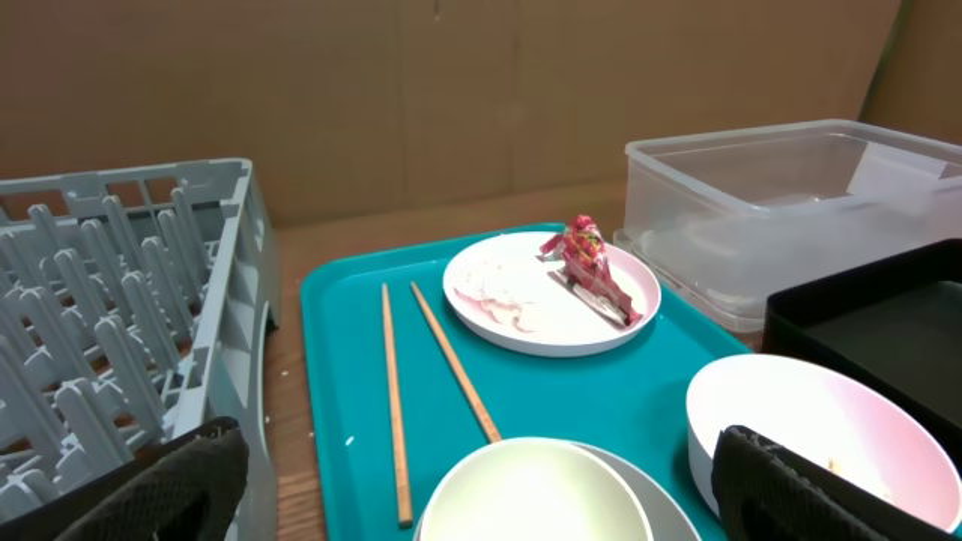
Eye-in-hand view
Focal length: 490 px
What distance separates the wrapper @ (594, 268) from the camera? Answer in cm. Approx. 42.6 centimetres.
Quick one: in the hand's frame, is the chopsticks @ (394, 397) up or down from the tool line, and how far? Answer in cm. Down: 15.1 centimetres.
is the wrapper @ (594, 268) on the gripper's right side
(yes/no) Yes.
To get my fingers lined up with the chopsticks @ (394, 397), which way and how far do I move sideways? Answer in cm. Left: 6.0 centimetres.
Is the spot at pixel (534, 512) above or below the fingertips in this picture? Below.
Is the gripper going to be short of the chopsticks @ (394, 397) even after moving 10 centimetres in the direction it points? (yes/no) Yes.
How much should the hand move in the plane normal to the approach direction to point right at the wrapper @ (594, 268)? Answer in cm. Right: 9.7 centimetres; down: 11.3 centimetres.
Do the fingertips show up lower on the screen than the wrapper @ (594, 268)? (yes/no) Yes.
